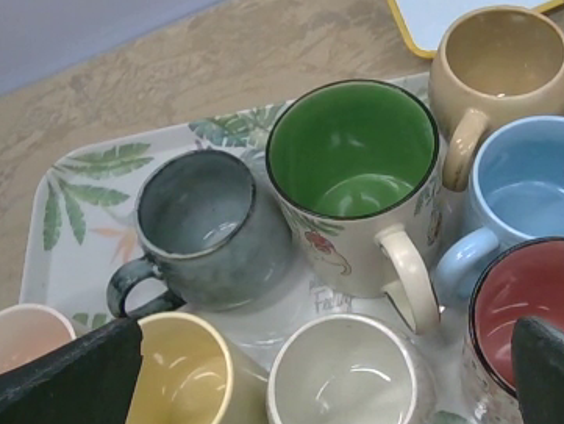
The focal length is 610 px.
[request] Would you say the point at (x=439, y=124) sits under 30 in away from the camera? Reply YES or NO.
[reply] YES
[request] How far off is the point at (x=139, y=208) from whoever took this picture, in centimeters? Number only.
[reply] 39.7
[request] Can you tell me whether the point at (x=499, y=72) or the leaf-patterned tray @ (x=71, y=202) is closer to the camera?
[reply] point at (x=499, y=72)
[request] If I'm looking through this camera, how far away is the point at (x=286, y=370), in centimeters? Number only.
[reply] 33.2
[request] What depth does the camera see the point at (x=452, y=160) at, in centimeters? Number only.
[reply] 38.0
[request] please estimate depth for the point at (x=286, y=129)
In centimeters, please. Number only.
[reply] 37.9
